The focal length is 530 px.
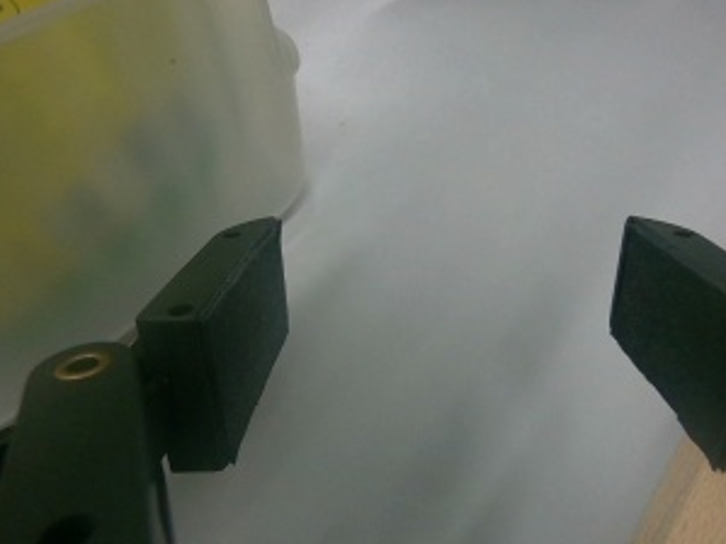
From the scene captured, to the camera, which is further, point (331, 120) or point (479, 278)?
point (331, 120)

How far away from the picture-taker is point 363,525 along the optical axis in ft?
0.407

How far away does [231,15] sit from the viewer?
0.117m

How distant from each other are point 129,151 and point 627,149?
16.7 centimetres

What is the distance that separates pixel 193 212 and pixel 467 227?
85mm

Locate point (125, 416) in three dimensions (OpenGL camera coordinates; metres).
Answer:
(-0.028, -0.017, -0.065)

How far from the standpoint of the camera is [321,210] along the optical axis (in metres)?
0.185

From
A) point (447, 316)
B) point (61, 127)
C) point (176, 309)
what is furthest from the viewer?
point (447, 316)

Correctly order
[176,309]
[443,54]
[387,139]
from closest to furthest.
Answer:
1. [176,309]
2. [387,139]
3. [443,54]

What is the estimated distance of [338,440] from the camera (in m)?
0.136

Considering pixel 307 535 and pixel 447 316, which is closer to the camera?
pixel 307 535

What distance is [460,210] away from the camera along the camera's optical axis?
17.9 centimetres

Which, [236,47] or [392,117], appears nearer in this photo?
[236,47]

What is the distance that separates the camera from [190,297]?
3.12 inches

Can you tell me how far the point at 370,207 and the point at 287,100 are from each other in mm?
49

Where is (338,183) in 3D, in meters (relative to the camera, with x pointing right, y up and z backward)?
(-0.008, 0.032, -0.192)

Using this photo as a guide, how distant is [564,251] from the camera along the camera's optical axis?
0.165 meters

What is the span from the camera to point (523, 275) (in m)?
0.161

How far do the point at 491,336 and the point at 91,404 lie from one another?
0.355 feet

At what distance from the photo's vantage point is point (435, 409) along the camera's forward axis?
0.139 m

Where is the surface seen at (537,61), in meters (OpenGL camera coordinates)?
(0.078, 0.094, -0.227)

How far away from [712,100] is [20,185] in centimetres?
23.7

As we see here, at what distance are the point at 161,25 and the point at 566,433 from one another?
0.131 metres
